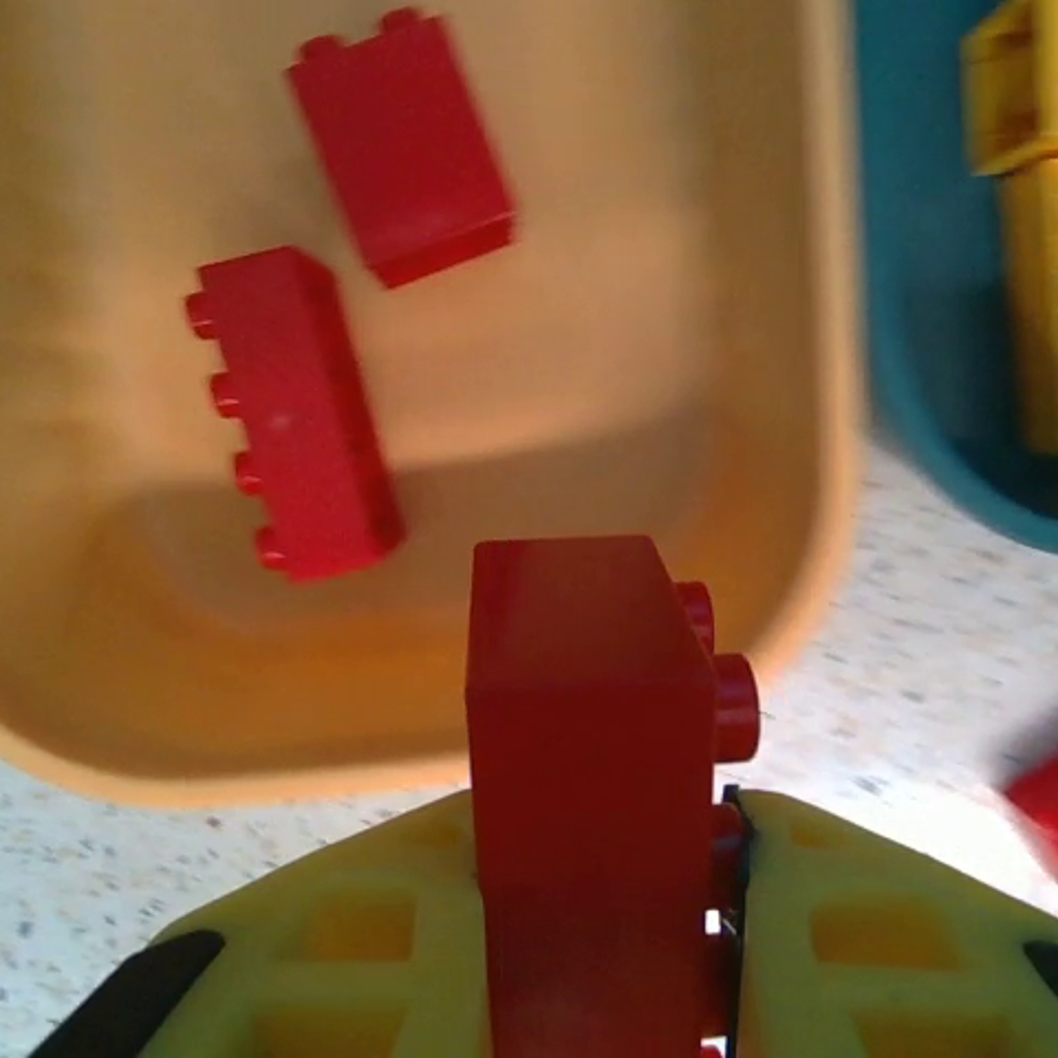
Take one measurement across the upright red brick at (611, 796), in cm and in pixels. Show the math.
Real size ~ 1.7 cm
Edges: (472, 796), (713, 796)
Size in pixels = 713 - 472 = 241 px
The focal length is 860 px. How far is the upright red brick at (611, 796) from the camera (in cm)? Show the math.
Depth = focal length * real size / size in pixels = 860 * 1.7 / 241 = 6.1 cm
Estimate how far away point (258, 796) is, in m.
0.144
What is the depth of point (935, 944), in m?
0.060
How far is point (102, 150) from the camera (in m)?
0.184
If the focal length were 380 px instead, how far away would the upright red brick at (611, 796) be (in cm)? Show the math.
Depth = focal length * real size / size in pixels = 380 * 1.7 / 241 = 2.7 cm
